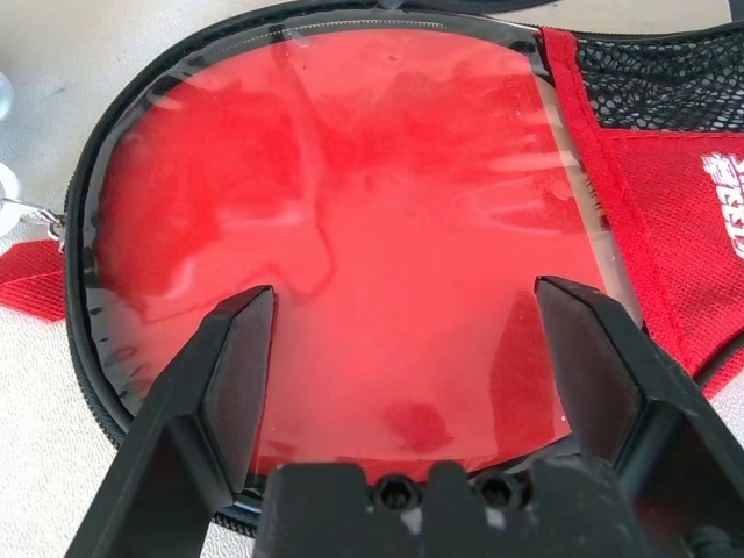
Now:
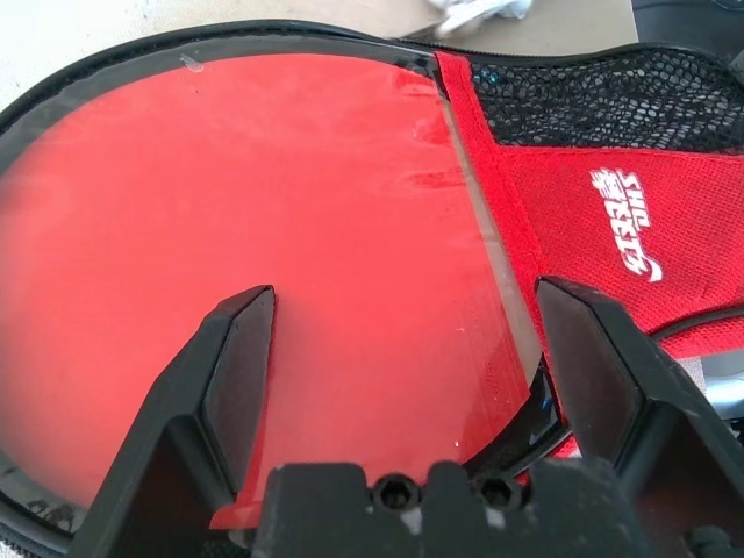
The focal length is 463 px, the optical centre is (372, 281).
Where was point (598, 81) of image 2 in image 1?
[708, 60]
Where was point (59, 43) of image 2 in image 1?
[159, 20]
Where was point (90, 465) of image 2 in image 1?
hidden
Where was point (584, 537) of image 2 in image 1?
on the gripper
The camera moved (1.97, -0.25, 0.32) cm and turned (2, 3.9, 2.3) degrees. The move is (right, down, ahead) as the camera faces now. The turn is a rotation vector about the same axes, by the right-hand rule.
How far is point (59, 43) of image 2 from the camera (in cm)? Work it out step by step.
Same point in image 1: (159, 20)
Lens distortion: small
Corrected for the turn = (159, 20) rotated by (-2, -3.9, -2.3) degrees = (114, 42)
Parallax in x = 114 - 59 = 55 px
Pixels from centre = 114 - 372 = -258 px
Depth = (focal length * move right - pixels from centre * move ahead) / parallax = (463 * 1.97 - (-258) * 0.32) / 55 = (912.11 - (-82.56)) / 55 = 994.67 / 55 = 18.1 cm
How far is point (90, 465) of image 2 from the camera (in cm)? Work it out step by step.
Same point in image 1: hidden, so can't triangulate
Estimated depth ~ 11.1 cm
